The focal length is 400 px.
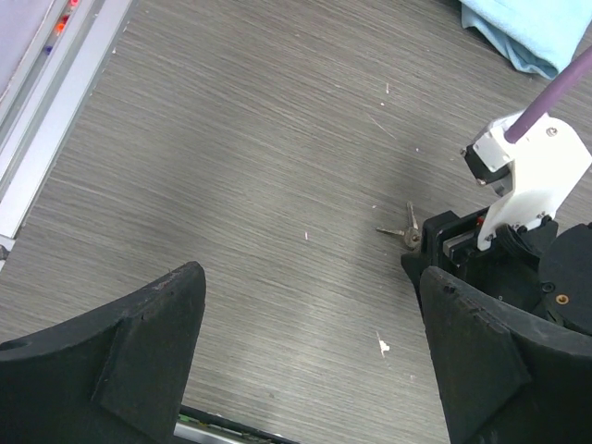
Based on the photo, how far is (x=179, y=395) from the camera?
0.124 metres

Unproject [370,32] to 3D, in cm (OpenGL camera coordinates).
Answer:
(7.4, 18.8, -39.3)

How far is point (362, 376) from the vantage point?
34.9 cm

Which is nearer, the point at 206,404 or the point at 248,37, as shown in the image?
the point at 206,404

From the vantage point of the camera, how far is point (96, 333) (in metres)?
0.083

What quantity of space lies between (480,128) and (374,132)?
0.113 meters

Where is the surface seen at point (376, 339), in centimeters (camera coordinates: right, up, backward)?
(7.3, -10.6, -35.4)

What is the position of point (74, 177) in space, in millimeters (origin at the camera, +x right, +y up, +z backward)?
(-186, 38, -345)

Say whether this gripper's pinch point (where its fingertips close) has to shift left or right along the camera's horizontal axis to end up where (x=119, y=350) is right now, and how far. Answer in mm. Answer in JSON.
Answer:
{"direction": "left", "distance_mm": 44}

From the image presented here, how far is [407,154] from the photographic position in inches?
14.97

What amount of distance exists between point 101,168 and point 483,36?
39.6 centimetres

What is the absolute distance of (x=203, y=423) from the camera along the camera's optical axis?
1.096 feet

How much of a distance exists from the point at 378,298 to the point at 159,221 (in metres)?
0.204

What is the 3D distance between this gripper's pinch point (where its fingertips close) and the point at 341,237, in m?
0.217

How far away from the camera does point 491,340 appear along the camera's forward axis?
86mm

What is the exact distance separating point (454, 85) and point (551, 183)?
0.222 meters

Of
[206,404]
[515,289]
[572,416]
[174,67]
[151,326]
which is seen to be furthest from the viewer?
[174,67]

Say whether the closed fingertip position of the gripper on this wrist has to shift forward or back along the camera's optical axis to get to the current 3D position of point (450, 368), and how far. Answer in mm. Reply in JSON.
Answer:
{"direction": "back", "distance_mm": 37}

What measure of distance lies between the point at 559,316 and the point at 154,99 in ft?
1.125

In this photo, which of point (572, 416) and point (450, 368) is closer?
point (572, 416)

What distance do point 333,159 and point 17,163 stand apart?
0.271m

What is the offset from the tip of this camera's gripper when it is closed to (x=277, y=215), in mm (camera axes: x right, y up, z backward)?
(-21, 25, -210)

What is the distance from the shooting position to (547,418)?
6.5cm

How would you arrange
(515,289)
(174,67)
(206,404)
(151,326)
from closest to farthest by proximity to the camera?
1. (151,326)
2. (515,289)
3. (206,404)
4. (174,67)

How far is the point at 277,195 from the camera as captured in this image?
36.1cm

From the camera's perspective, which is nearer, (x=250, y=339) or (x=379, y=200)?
(x=250, y=339)

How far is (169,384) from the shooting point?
0.115 m
